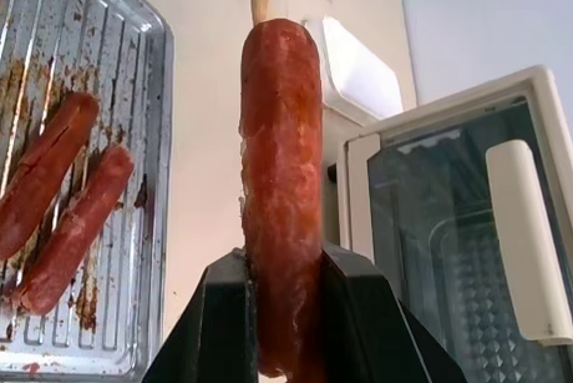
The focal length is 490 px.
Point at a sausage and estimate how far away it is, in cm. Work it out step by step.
Pixel: (49, 157)
Opposite edges: (19, 163), (59, 186)
Apparent size = sqrt((59 - 19)^2 + (186 - 163)^2) = 46 px
Real size ≈ 1.8 cm
Distance from the camera = focal length * real size / apparent size = 490 * 1.8 / 46 = 19.2 cm
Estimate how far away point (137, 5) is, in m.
0.291
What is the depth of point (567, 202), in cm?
32.3
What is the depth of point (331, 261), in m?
0.084
